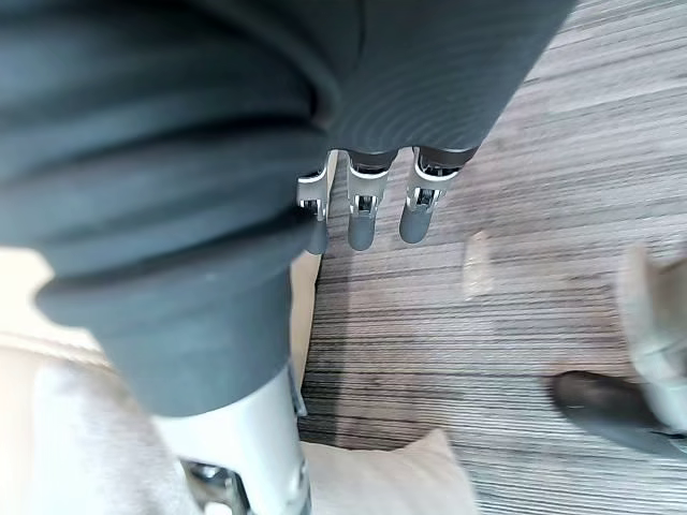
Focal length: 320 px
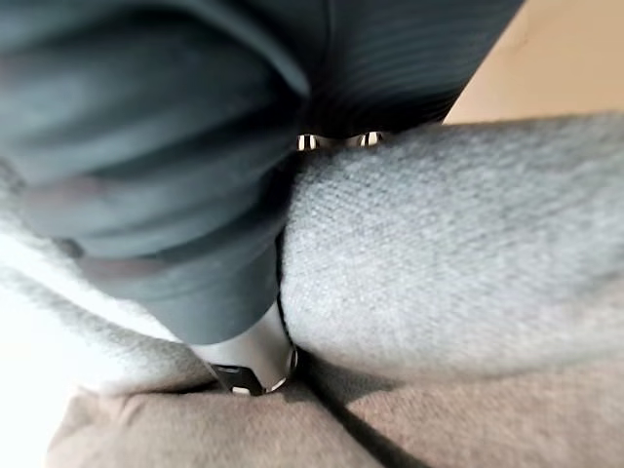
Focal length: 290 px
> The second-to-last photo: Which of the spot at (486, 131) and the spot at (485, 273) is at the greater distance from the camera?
The spot at (485, 273).
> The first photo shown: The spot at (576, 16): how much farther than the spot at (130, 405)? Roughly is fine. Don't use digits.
Thirty-six centimetres.
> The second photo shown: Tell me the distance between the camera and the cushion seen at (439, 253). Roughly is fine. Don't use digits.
Five centimetres.
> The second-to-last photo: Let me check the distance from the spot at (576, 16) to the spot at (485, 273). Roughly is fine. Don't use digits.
Fifty-four centimetres.
